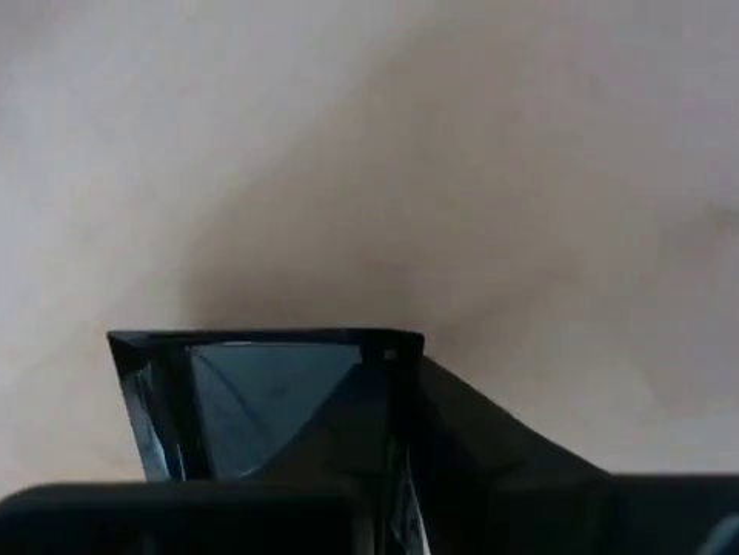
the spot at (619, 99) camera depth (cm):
9
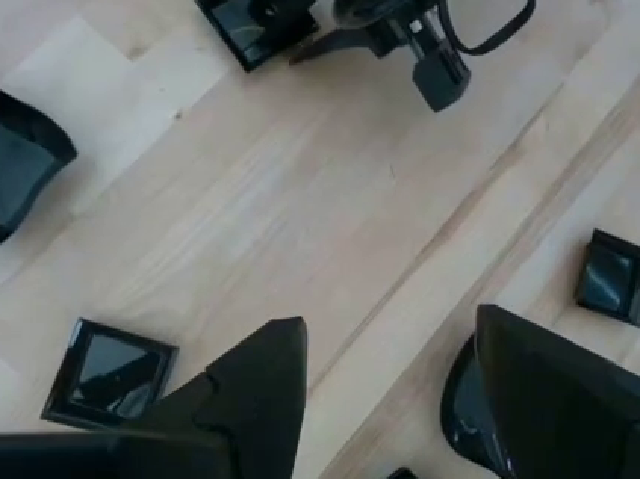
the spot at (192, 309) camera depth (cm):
33
